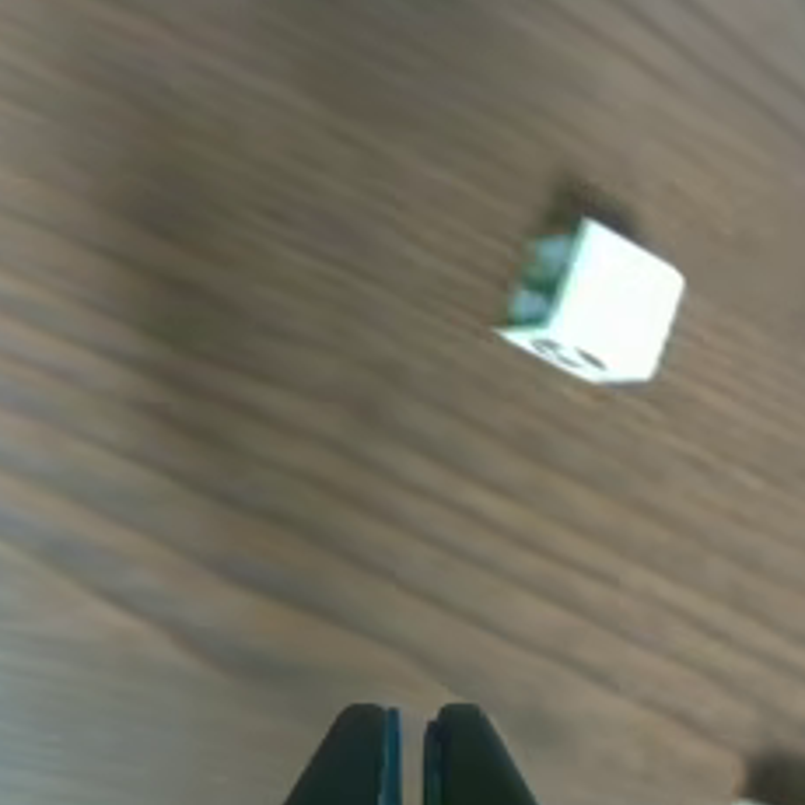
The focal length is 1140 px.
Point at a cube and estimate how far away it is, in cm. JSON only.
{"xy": [600, 288], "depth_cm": 28.4}
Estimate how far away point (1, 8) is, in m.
0.26
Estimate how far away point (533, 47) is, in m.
0.32
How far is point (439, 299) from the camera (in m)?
0.30
